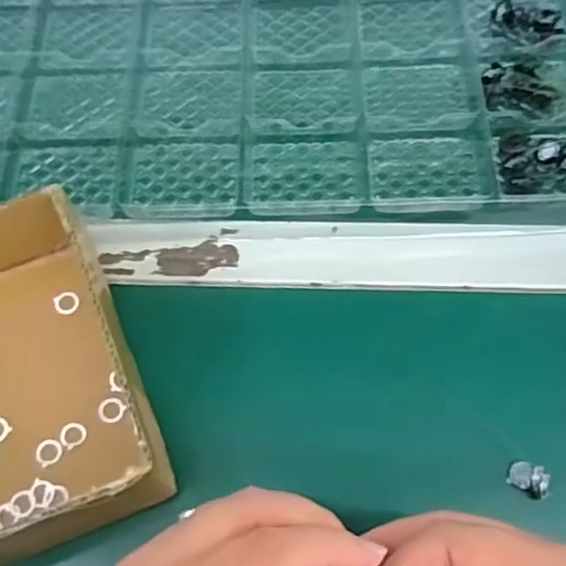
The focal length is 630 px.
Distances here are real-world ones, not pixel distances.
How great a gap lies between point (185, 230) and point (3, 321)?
11.3 cm

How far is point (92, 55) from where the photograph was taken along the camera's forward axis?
42.8 cm

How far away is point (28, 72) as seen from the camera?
0.42 metres

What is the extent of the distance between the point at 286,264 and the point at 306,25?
188 mm

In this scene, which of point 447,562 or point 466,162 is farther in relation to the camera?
point 466,162

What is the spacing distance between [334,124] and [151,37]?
0.14m

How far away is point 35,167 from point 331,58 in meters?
0.20

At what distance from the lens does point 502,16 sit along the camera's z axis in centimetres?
42.3

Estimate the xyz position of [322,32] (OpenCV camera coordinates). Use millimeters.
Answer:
(28, -172, 439)

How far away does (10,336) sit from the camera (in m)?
0.35

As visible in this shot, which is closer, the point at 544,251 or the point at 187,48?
the point at 544,251

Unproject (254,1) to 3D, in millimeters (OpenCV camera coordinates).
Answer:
(-19, -194, 442)

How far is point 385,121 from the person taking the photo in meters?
0.39

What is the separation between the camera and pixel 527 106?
39.0 centimetres

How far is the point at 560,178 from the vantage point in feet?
1.19

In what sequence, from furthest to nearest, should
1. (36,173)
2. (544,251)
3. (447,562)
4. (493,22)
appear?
(493,22) → (36,173) → (544,251) → (447,562)

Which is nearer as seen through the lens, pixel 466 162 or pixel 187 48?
pixel 466 162

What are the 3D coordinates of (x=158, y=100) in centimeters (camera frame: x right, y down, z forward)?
(-7.9, -11.6, 40.7)

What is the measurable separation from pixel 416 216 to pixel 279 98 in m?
0.12

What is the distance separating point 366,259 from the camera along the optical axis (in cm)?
35.3

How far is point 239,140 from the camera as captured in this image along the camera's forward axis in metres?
0.39

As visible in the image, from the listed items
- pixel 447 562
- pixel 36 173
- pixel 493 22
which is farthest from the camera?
pixel 493 22
